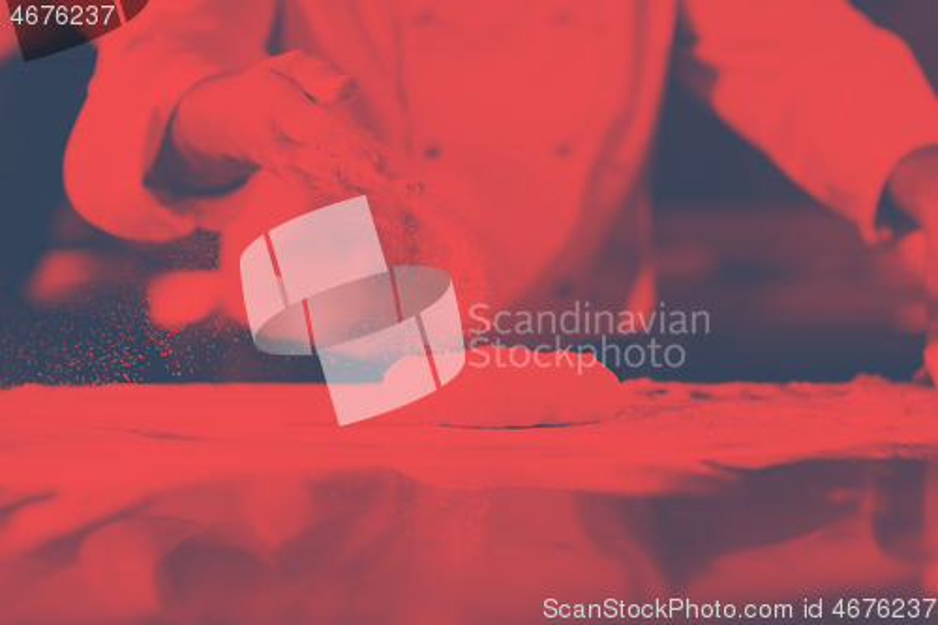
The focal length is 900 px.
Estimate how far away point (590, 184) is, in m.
0.99
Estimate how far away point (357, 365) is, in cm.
93.9
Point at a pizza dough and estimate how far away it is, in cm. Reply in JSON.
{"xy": [522, 391], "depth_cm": 73.8}
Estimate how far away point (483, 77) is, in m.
0.98
